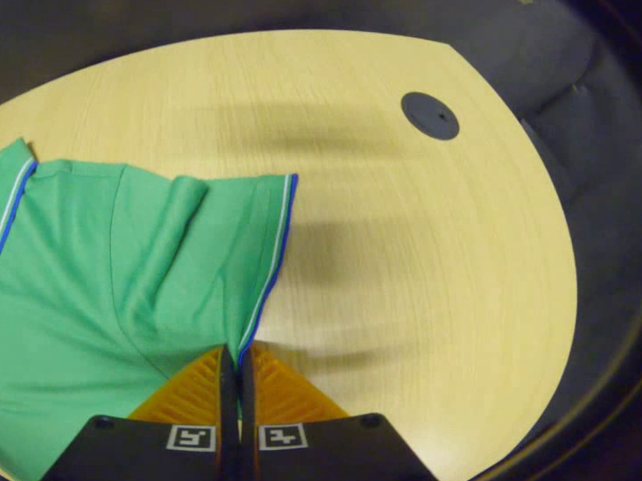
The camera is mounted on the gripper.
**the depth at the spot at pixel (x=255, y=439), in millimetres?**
65

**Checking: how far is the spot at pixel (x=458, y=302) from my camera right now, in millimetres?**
169

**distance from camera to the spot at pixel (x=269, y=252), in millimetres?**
152

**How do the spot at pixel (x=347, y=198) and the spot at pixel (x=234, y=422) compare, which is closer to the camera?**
spot at pixel (x=234, y=422)

